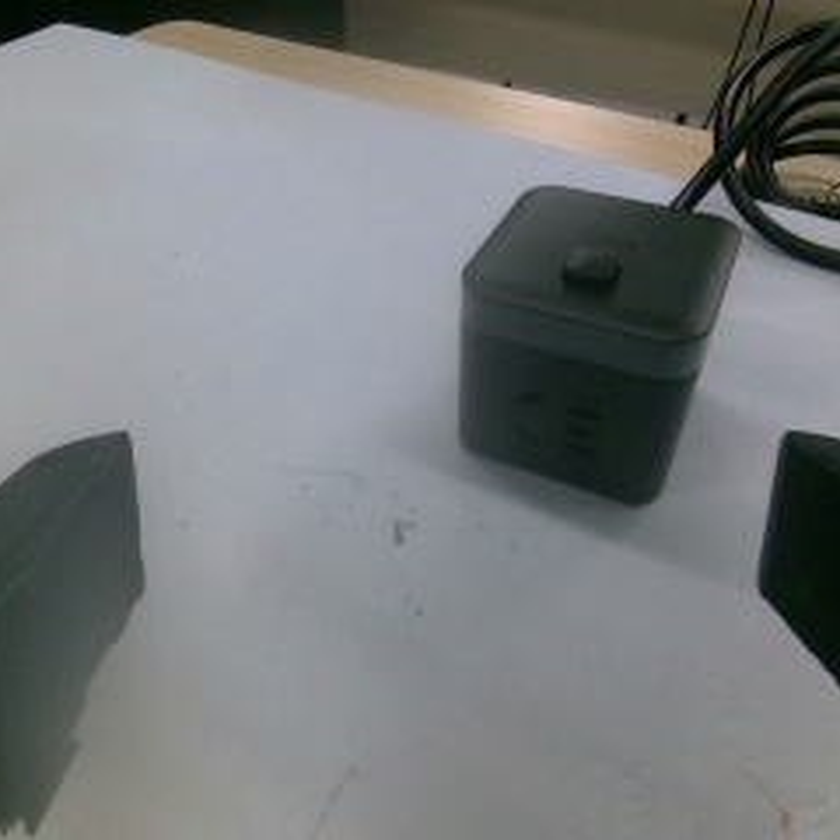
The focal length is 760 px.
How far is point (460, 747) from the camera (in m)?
0.160
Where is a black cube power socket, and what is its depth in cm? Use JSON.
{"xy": [600, 271], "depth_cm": 17.9}
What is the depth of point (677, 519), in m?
0.199
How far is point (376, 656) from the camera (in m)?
0.175
